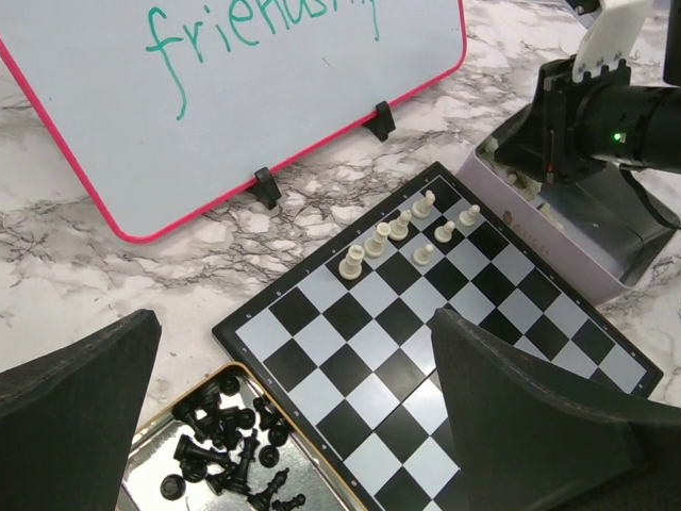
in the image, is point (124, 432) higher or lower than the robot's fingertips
Point (124, 432) is lower in the image.
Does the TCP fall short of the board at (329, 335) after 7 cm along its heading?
yes
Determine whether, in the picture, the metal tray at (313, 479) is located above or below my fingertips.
In the picture, the metal tray at (313, 479) is below the fingertips.
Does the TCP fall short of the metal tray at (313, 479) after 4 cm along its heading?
no
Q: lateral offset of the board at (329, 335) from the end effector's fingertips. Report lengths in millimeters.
Close to 19 mm to the right.
